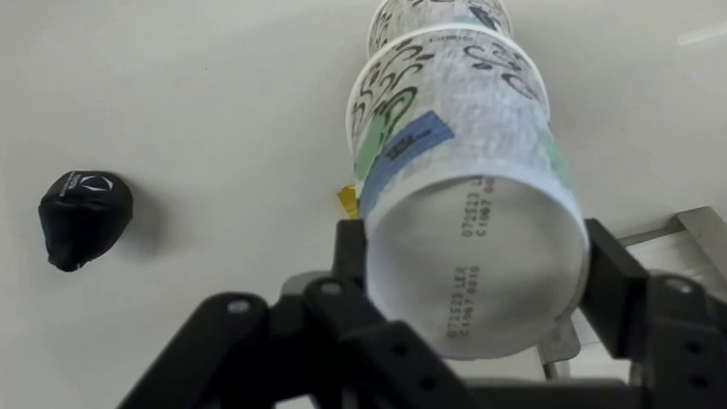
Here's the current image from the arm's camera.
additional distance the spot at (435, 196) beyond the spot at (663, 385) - 56 millimeters.
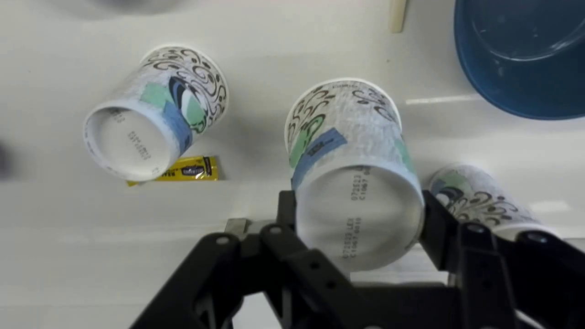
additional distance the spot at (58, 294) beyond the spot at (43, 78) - 193 millimeters.
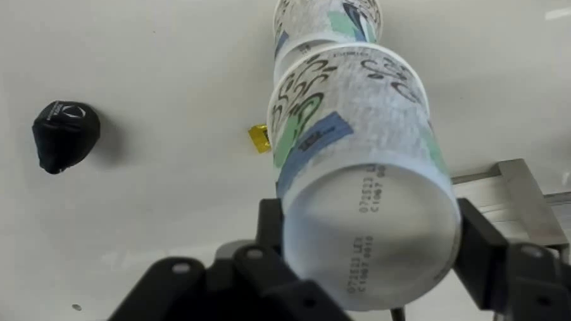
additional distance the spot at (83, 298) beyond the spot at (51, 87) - 186 millimeters.
